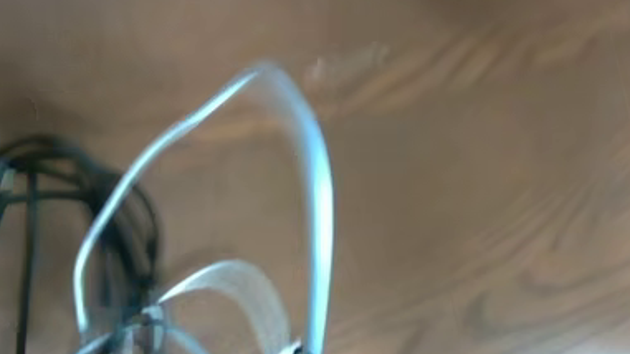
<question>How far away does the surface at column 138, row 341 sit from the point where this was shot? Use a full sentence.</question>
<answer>The surface at column 138, row 341 sits 12.8 inches from the camera.</answer>
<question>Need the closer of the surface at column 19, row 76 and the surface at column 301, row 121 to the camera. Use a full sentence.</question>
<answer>Between the surface at column 19, row 76 and the surface at column 301, row 121, the one more in the foreground is the surface at column 19, row 76.</answer>
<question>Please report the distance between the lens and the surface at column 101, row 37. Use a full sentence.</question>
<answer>The z-distance from the camera to the surface at column 101, row 37 is 14.3 inches.</answer>
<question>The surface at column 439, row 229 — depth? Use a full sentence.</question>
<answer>The distance between the lens and the surface at column 439, row 229 is 18.1 inches.</answer>
